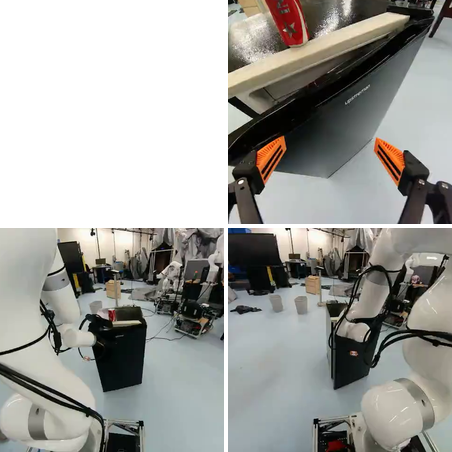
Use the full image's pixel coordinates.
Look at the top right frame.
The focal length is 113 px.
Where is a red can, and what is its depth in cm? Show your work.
Pixel: (289, 23)
Edge pixels: (275, 24), (302, 12)
Apparent size = sqrt((302 - 275)**2 + (24 - 12)**2) = 30 px
Real size ~ 5.3 cm
Distance from the camera = focal length * real size / apparent size = 113 * 5.3 / 30 = 20.0 cm
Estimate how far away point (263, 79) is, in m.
0.22
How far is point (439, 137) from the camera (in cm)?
83.7
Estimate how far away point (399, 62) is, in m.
0.27
